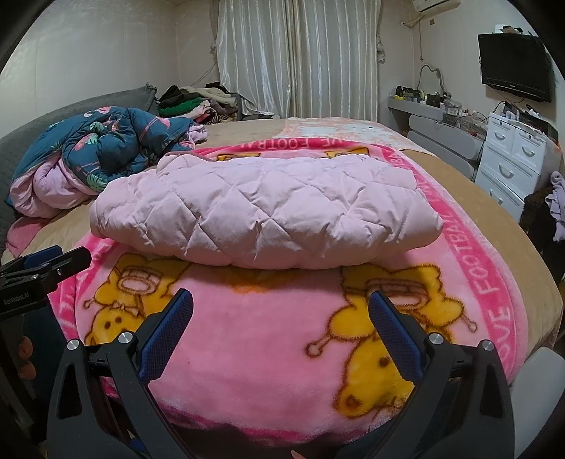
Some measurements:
Q1. How much distance separates the camera from the spot at pixel x=402, y=388? Answer in a sentence.
A1. That's 15.1 centimetres.

Q2. depth from camera for the spot at pixel x=333, y=201
Tell me briefly.
A2. 27.1 centimetres from the camera.

Q3. Which would the camera see as farther away: the spot at pixel x=224, y=185 or the spot at pixel x=334, y=407? Answer in a sentence.
A3. My answer is the spot at pixel x=224, y=185.

Q4. Camera distance of the spot at pixel x=274, y=336? Tell me briefly.
A4. Estimated at 21.7 centimetres.

Q5. Is the spot at pixel x=315, y=193 nearer the camera than the spot at pixel x=335, y=83 is? Yes or no?
A5. Yes

Q6. Give the 3D distance separating the spot at pixel x=224, y=185 and the spot at pixel x=335, y=83. Answer in a sentence.
A6. It comes to 282.5 centimetres.

